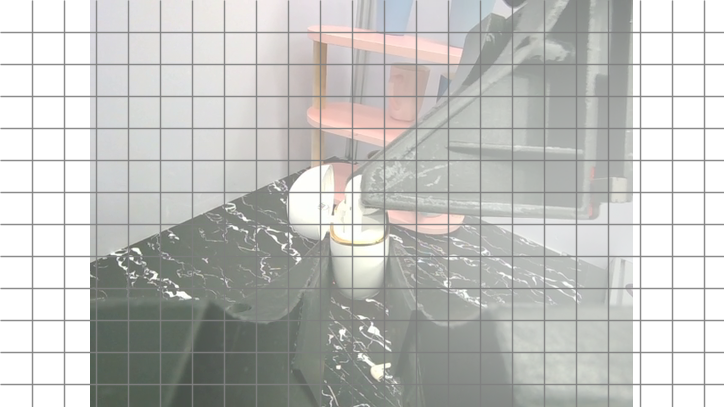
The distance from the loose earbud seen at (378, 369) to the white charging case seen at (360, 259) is 16 in.
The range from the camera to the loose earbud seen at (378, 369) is 18 in.
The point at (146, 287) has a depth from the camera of 21 in.
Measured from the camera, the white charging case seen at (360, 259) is 5 in away.
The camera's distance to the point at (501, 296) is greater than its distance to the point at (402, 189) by 19 in.
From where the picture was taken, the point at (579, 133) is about 5 in away.
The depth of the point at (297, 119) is 32 in.
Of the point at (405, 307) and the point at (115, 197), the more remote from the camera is the point at (115, 197).
